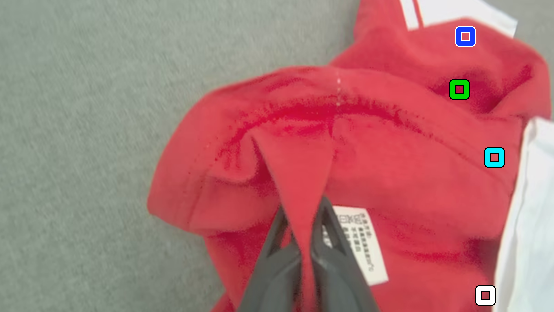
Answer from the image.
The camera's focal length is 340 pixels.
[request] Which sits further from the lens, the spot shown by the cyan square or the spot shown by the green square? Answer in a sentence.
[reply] Between the spot shown by the green square and the spot shown by the cyan square, the more distant from the lens is the spot shown by the green square.
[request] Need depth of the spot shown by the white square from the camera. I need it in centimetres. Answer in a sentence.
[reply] From the lens, the spot shown by the white square is about 12.7cm away.
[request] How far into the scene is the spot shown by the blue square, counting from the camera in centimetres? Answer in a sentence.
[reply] The picture puts the spot shown by the blue square at a depth of 16.1cm.
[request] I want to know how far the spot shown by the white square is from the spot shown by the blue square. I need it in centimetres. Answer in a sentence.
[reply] The estimated distance from the spot shown by the blue square to the spot shown by the white square is 11.9cm.
